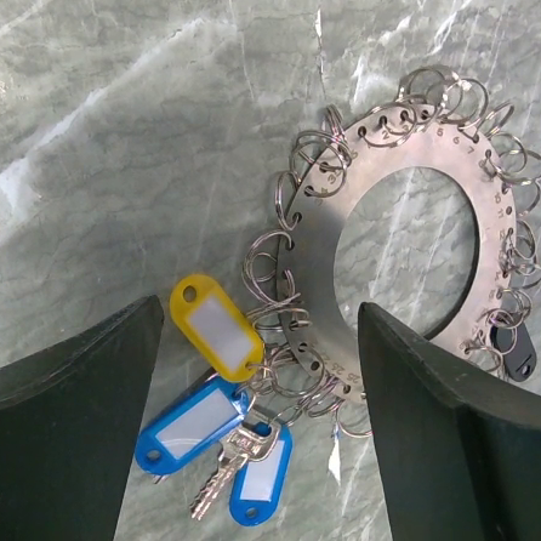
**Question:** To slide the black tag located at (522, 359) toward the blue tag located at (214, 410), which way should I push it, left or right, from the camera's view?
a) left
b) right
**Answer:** a

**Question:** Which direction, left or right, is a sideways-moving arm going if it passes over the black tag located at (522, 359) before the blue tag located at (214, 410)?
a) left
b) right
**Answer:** a

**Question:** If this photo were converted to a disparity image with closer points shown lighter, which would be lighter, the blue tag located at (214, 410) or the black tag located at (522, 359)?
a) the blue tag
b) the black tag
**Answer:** a

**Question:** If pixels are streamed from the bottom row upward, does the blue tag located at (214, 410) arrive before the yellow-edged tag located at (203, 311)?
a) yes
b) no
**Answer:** a

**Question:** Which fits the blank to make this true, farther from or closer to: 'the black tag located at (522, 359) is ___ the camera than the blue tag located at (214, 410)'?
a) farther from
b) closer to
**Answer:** a

